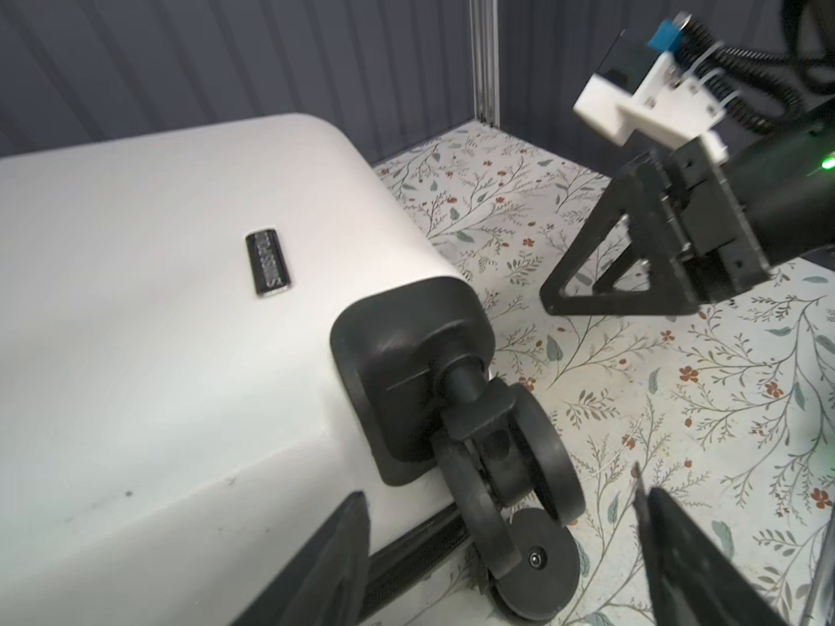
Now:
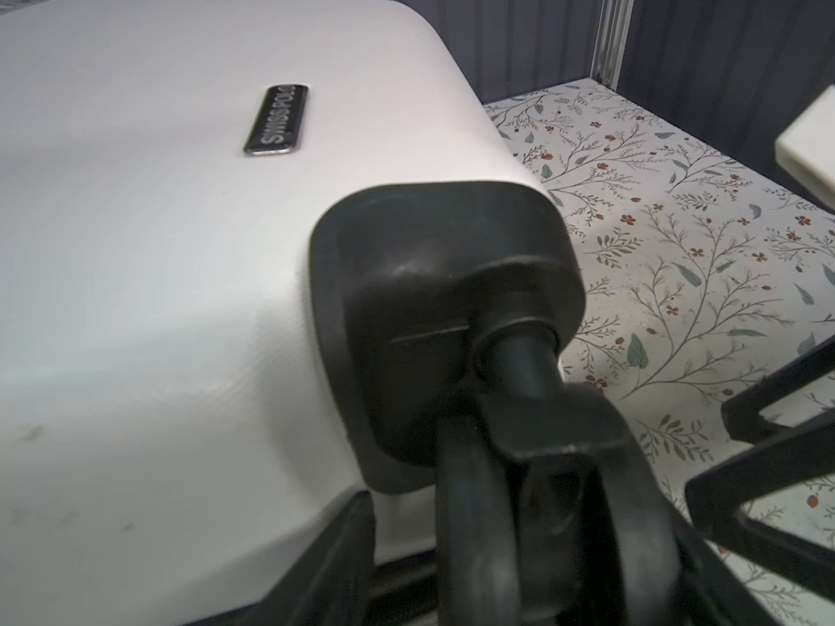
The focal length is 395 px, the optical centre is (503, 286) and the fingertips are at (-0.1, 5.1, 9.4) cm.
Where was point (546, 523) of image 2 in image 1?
[499, 457]
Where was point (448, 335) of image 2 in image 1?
[419, 377]
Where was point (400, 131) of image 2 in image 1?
[356, 255]
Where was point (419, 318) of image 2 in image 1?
[401, 371]
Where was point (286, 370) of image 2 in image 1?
[343, 420]
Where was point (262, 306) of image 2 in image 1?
[319, 393]
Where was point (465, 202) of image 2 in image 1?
[412, 297]
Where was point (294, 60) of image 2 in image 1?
[246, 199]
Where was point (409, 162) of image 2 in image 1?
[369, 276]
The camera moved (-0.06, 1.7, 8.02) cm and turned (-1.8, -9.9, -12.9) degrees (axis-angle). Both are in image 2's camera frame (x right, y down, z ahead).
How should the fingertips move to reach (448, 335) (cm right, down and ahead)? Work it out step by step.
Same point in image 1: (419, 377)
Lens distortion: small
Without the rotation = (419, 377) rotated by (1.8, 9.9, 12.9) degrees = (472, 349)
Disparity in x = 472 - 448 = 24 px
Pixels from centre = 472 - 503 = -31 px
Depth = (focal length · move right - pixels from centre · move ahead) / disparity = (395 · (-0.06) - (-31) · 8.02) / 24 = (-23.7 - (-248.62)) / 24 = 224.92 / 24 = 9.4 cm
Right of the camera = (x - centre x) · depth / focal length = (448 - 503) · 9.4 / 395 = -1.3 cm
Down from the camera = (y - centre y) · depth / focal length = (335 - 286) · 9.4 / 395 = 1.2 cm
From the fingertips = (right, down, depth) - fingertips = (-1.3, 1.2, 9.4) - (-0.1, 5.1, 9.4) = (-1.2, -3.9, 0.0) cm
Between the fingers? no
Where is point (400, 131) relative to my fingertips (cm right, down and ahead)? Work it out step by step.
Same point in image 1: (356, 255)
Lens distortion: small, but non-square pixels can throw off triangulation
Estimated depth ≈ 13.4 cm
Right of the camera ≈ -3.5 cm
Down from the camera ≈ -4.9 cm
From the fingertips = (right, down, depth) - fingertips = (-3.5, -4.9, 13.4) - (-0.1, 5.1, 9.4) = (-3.4, -10.0, 4.0) cm
Between the fingers? no
